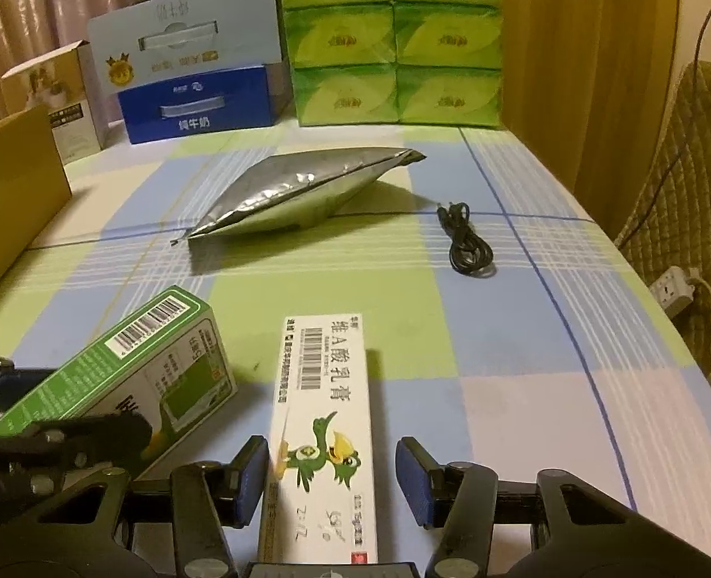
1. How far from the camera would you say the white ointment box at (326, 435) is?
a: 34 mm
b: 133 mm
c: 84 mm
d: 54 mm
b
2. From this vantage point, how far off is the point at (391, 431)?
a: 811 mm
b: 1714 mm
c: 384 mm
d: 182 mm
d
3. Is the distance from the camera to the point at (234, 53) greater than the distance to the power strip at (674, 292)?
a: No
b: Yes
a
